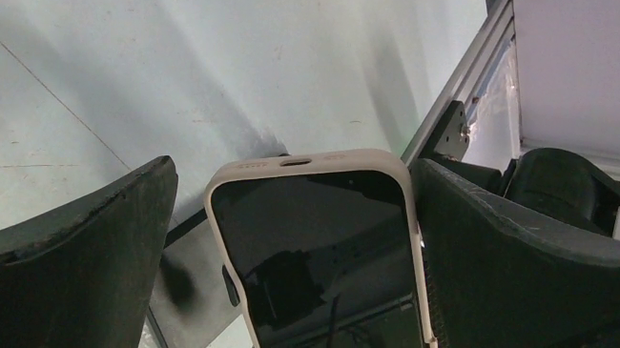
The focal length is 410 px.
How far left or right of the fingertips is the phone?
Something like 0.8 cm to the right.
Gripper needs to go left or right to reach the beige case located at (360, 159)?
For the beige case, it's right.
